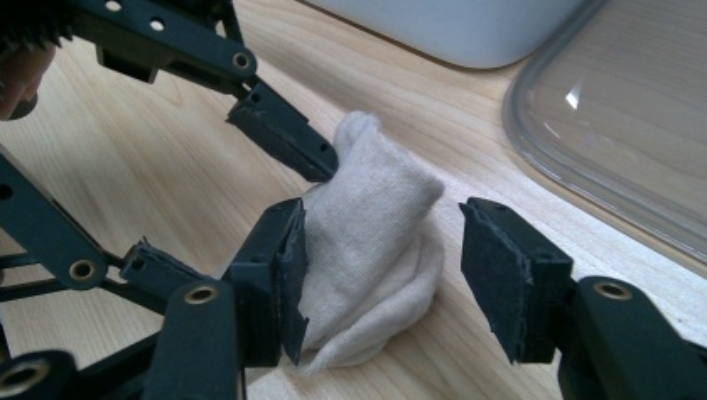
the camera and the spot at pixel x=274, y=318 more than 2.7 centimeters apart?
Yes.

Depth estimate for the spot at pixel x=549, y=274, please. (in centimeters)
6.4 centimeters.

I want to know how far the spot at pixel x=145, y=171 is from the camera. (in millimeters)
187 millimeters.

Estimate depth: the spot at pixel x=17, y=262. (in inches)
3.3 inches.

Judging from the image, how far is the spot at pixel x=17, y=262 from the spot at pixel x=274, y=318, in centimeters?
6.9 centimeters.

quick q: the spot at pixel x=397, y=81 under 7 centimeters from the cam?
No.

